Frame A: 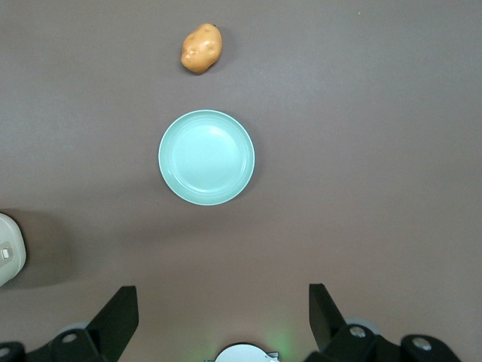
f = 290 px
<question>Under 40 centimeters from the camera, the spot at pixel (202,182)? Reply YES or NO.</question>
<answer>NO</answer>
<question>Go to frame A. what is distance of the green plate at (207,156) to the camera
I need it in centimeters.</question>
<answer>That's 61.4 centimeters.</answer>
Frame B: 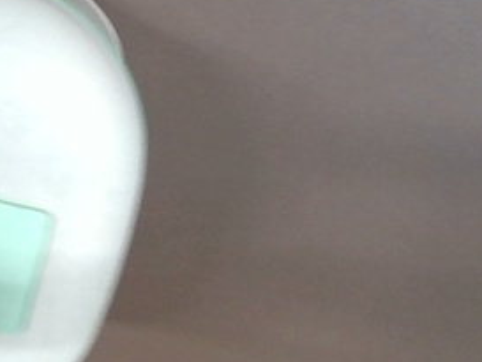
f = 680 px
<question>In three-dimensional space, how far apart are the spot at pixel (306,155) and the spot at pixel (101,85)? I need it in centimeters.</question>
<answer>About 21.8 centimeters apart.</answer>
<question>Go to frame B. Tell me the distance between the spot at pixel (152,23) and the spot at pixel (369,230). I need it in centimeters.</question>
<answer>Just about 18.3 centimeters.</answer>
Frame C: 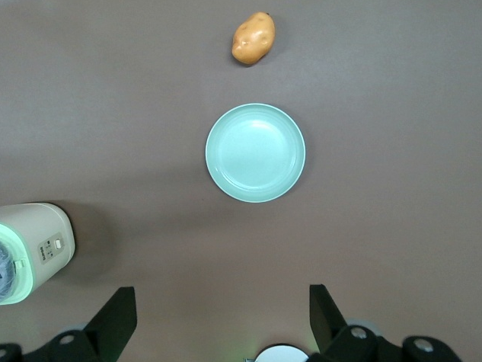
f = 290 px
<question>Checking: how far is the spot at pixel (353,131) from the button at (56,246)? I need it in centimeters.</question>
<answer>Close to 64.7 centimeters.</answer>
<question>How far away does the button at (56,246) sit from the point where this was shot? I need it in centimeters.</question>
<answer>Around 60.1 centimeters.</answer>
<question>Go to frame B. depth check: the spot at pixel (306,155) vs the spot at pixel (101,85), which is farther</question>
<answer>The spot at pixel (306,155) is the more distant one.</answer>
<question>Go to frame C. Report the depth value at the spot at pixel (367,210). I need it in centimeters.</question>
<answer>It's about 61.6 centimeters away.</answer>
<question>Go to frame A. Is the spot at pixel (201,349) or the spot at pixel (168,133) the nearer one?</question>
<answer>The closer one is the spot at pixel (168,133).</answer>
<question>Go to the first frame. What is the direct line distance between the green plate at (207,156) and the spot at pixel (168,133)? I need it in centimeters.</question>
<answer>Best guess: 9.3 centimeters.</answer>
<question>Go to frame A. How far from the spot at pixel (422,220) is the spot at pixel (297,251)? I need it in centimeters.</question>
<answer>Looks like 29.8 centimeters.</answer>
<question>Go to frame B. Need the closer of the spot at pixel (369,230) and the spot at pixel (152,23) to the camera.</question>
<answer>The nearer one is the spot at pixel (152,23).</answer>
